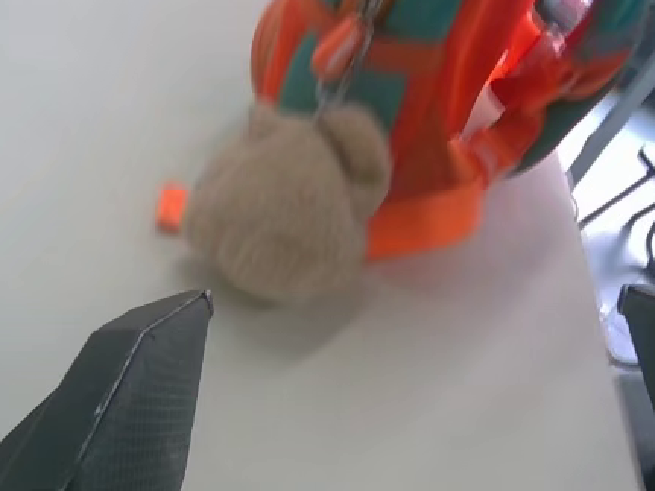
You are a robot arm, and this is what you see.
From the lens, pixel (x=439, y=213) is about 27cm away.
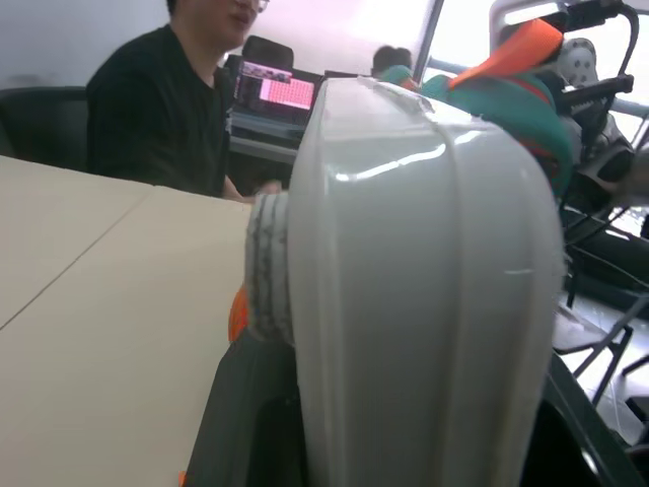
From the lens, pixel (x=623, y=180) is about 33cm away.
